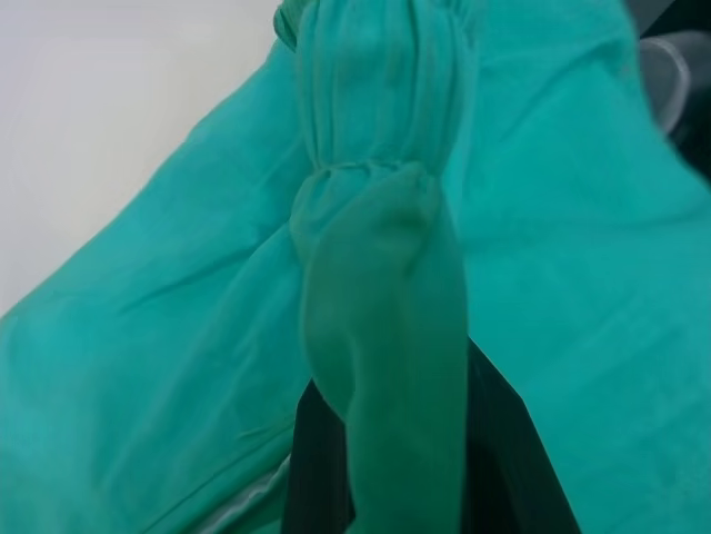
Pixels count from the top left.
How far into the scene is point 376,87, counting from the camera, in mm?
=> about 80 mm
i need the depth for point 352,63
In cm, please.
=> about 8 cm
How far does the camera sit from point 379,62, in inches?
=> about 3 in
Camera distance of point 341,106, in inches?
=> about 3 in
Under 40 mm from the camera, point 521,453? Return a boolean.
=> false
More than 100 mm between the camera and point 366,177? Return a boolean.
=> false
